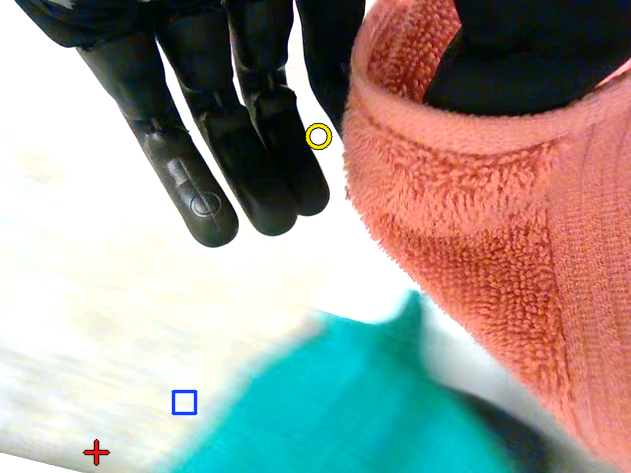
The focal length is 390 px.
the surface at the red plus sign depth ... 48.5cm.
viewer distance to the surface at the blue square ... 51.6cm.
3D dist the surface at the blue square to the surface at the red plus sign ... 11.9cm.
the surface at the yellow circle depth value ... 56.0cm.
